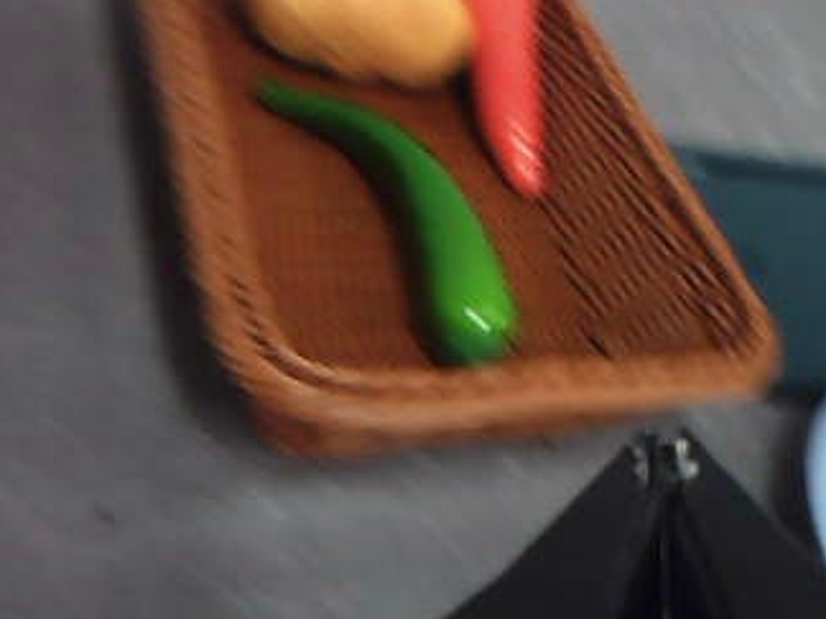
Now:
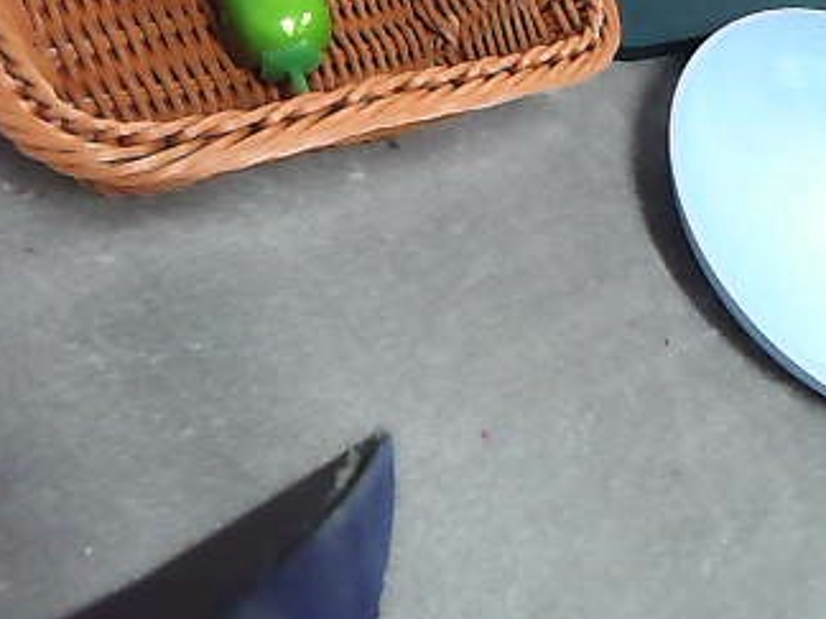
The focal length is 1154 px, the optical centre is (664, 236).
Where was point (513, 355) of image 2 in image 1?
out of view
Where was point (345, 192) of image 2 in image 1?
[495, 480]
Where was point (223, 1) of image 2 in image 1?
[424, 295]
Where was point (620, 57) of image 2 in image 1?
[768, 393]
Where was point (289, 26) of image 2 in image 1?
[479, 321]
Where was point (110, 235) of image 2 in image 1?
[283, 491]
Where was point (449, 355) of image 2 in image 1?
out of view
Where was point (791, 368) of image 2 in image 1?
out of view
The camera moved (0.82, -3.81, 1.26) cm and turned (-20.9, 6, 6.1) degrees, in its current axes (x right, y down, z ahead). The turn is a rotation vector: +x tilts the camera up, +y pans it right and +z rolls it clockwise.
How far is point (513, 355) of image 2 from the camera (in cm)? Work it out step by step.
Same point in image 1: out of view, so can't triangulate
Estimated depth ≈ 38.1 cm
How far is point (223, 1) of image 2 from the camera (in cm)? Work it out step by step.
Same point in image 1: (424, 295)
Lens distortion: small
With the camera's turn undone = (424, 295) rotated by (20.9, -6, -6.1) degrees = (264, -108)
Disparity in y = -108 - 1 = -109 px
Pixels from centre = -108 - 236 = -344 px
Depth = (focal length · move down - pixels from centre · move ahead) / disparity = (1154 · (-3.81) - (-344) · 1.26) / (-109) = (-4396.74 - (-433.44)) / (-109) = -3963.3 / (-109) = 36.4 cm
